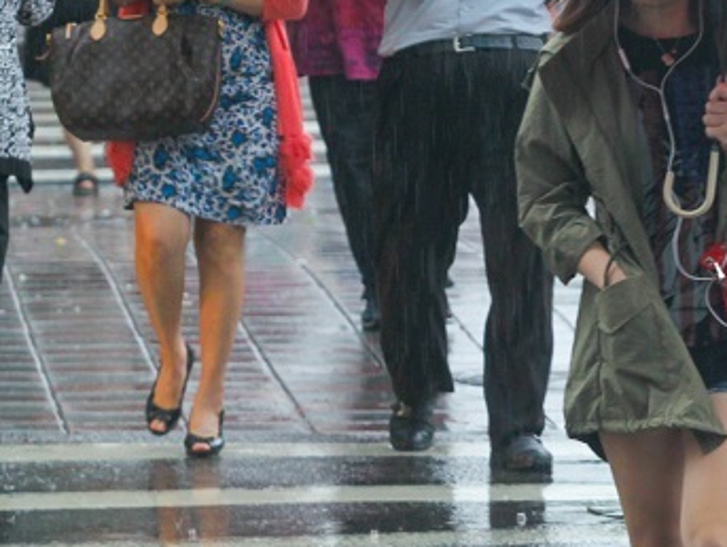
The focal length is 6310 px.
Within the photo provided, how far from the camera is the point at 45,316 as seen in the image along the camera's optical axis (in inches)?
917

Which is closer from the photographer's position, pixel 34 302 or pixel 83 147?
pixel 34 302

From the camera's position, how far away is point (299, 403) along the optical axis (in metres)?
20.3

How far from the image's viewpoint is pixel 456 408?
20.2 m

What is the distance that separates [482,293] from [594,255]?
13368 mm

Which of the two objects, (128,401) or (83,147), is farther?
(83,147)

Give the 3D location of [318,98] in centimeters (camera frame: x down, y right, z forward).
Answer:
(-61, -16, 2205)

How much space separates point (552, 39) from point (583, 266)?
1.60 ft

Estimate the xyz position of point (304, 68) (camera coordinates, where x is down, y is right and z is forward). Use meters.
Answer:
(-0.70, -0.20, 21.57)

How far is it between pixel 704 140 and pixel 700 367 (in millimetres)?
394

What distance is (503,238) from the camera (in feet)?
59.0

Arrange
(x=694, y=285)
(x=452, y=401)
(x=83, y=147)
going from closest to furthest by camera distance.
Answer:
(x=694, y=285) → (x=452, y=401) → (x=83, y=147)

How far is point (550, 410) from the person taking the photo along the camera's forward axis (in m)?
20.3

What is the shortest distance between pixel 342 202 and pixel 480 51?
438cm

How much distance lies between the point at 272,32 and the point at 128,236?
932cm

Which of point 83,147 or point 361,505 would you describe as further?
point 83,147

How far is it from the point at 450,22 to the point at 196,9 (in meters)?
0.79

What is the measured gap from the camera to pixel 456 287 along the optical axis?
2453 centimetres

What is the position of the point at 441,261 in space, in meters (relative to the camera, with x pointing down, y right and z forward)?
(-0.03, 0.23, 18.42)

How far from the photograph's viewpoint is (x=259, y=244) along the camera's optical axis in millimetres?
27009

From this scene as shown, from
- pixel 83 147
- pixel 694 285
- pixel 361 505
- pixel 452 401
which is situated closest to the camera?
pixel 694 285

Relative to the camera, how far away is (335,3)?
21352mm

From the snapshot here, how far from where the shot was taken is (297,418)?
19814 millimetres
